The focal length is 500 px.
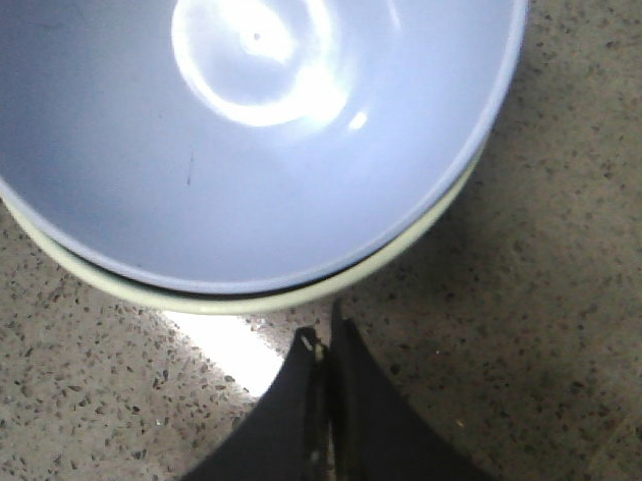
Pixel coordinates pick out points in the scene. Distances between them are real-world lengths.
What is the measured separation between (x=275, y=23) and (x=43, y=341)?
0.430 ft

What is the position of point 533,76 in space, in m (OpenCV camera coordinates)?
(0.075, -0.057, 0.177)

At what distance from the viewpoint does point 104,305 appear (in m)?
0.17

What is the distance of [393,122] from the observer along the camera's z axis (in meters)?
0.14

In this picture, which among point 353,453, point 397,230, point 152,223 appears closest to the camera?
point 353,453

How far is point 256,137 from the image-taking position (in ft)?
0.53

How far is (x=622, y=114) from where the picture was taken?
6.79 inches

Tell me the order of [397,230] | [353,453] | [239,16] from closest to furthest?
1. [353,453]
2. [397,230]
3. [239,16]

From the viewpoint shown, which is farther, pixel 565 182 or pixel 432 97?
pixel 565 182

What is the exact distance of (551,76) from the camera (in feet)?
0.58

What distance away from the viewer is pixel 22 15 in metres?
0.13

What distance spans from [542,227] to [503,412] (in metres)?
0.06

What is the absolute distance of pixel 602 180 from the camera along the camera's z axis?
6.65 inches

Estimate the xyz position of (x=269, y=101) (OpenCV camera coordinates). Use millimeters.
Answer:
(-17, -46, 164)

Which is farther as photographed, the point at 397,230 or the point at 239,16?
the point at 239,16

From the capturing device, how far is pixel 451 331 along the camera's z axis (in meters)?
0.16

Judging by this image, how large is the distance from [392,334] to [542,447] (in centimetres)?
5.5

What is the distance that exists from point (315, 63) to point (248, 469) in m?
0.13

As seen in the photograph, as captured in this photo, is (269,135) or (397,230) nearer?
(397,230)

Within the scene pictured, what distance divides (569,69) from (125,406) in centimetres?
18.9

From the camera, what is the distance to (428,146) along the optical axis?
121 mm

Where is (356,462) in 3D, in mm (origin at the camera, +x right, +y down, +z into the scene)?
(5, 29, 66)

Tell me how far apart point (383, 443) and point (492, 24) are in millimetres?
89
